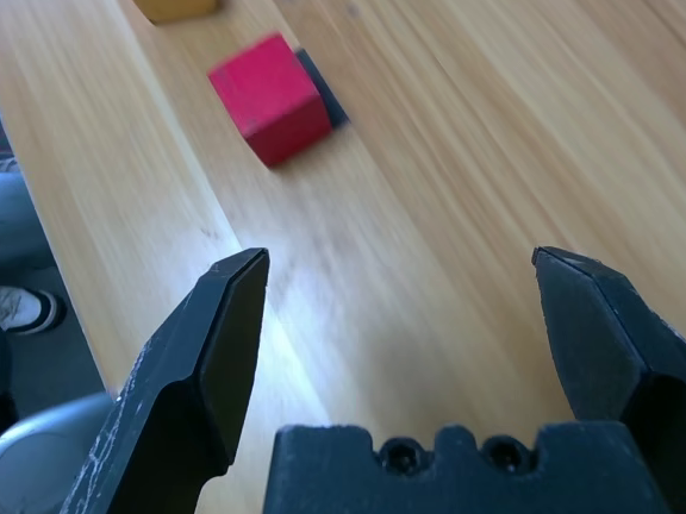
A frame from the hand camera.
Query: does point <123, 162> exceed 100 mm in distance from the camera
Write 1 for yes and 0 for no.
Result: 1
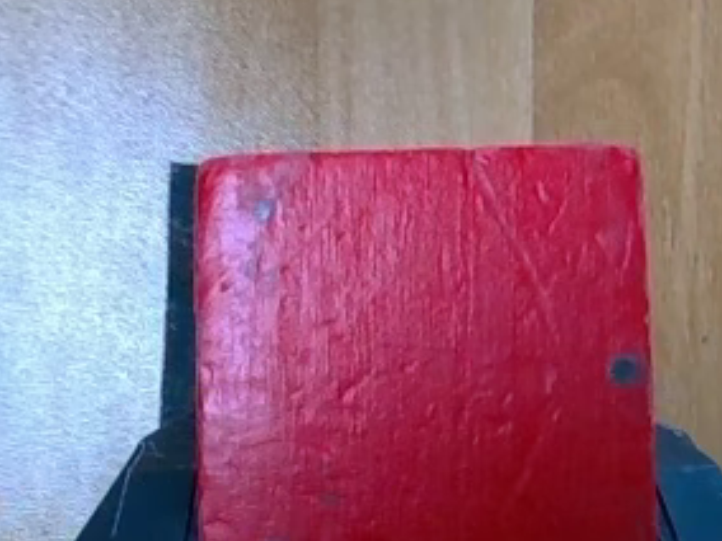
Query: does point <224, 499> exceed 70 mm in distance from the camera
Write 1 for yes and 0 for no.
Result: 1
